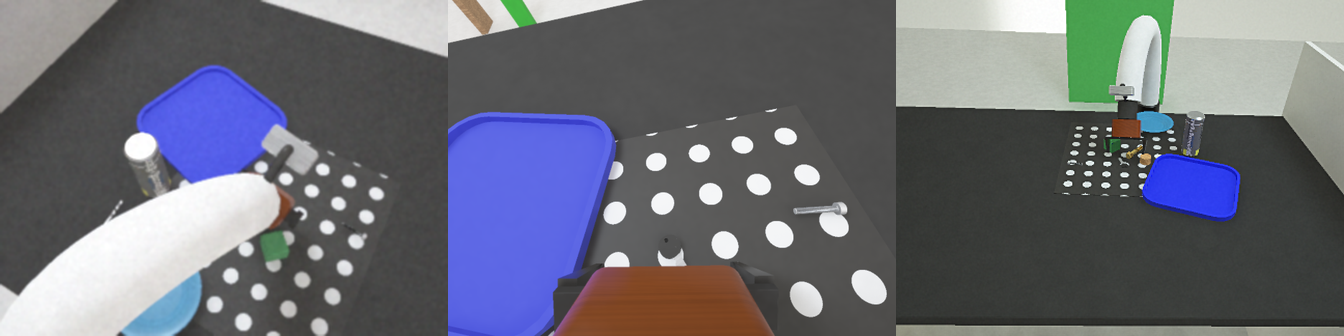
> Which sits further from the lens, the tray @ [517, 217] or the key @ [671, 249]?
The tray lies farther out.
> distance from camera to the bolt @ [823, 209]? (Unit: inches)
Approximately 7.5 in.
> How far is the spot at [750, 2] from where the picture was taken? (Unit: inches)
I'd say 15.3 in.
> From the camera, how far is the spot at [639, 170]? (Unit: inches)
About 9.4 in from the camera.
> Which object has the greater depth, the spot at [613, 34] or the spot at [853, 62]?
The spot at [613, 34], by depth.
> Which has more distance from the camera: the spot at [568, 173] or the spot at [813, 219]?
the spot at [568, 173]
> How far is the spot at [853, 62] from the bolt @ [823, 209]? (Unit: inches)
Roughly 9.4 in in a straight line.
